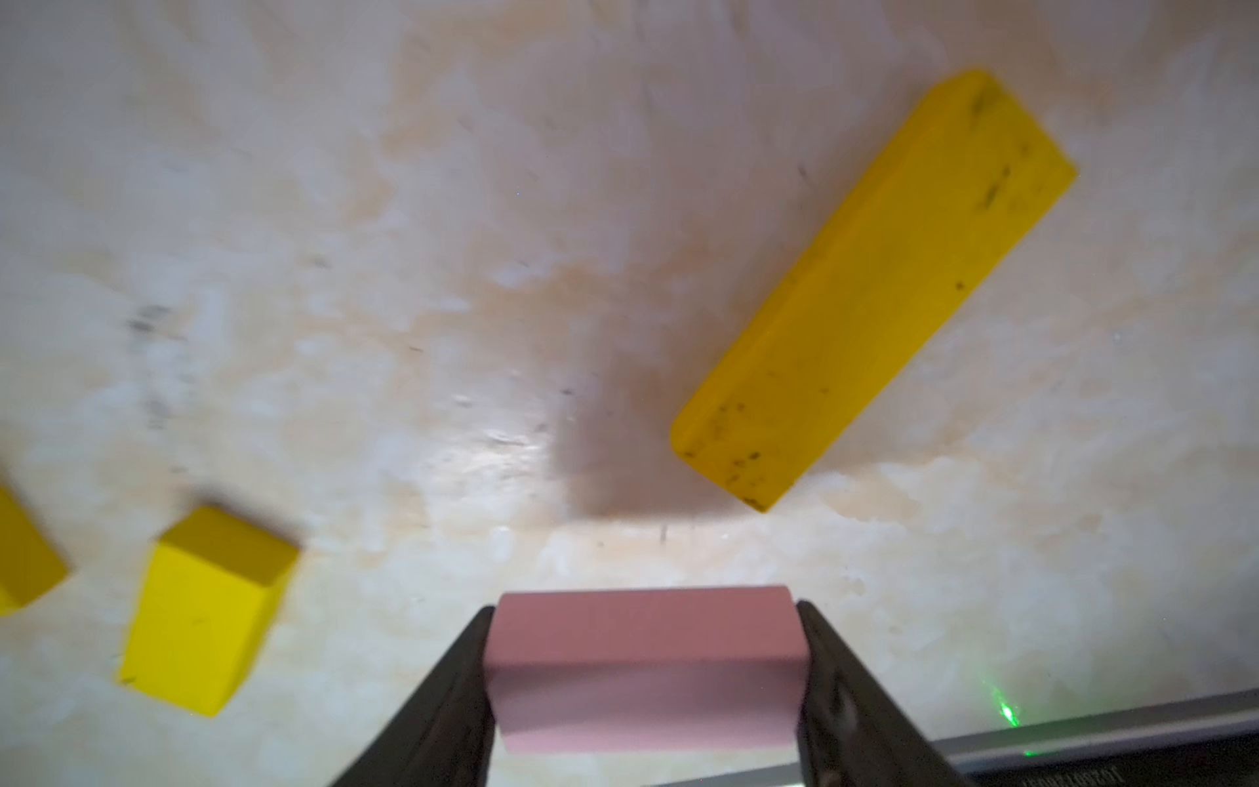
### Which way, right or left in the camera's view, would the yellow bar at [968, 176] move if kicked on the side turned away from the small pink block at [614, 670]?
left

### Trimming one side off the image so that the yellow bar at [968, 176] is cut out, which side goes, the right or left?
right

